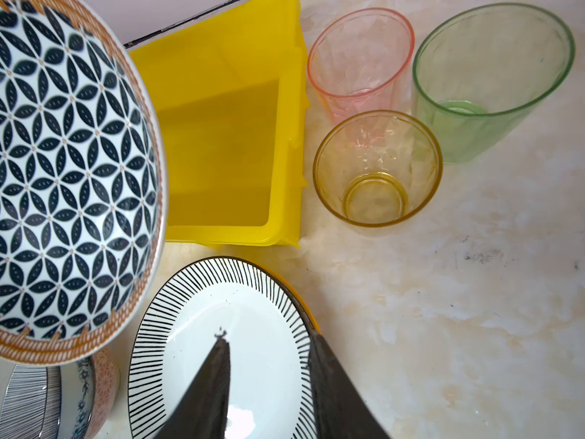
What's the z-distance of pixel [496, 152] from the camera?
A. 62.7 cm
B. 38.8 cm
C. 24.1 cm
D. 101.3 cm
C
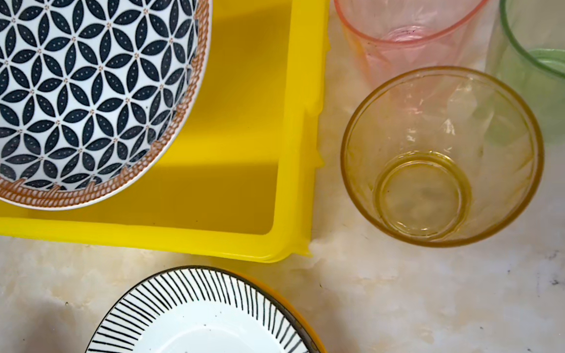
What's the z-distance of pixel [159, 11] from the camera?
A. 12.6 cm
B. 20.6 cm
B
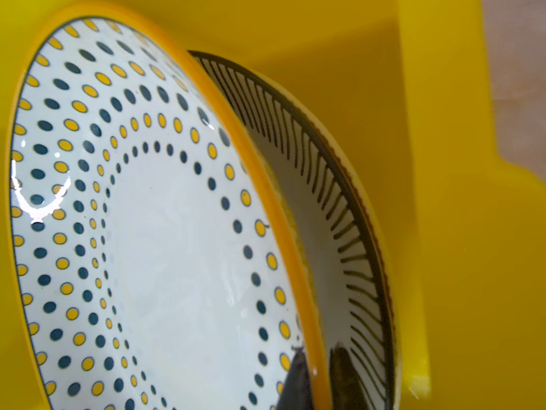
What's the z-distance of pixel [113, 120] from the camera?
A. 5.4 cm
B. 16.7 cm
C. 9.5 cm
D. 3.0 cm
B
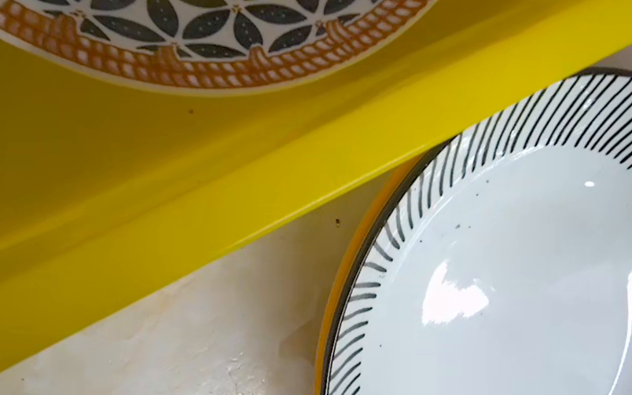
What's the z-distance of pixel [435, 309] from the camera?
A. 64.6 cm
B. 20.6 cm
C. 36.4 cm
B
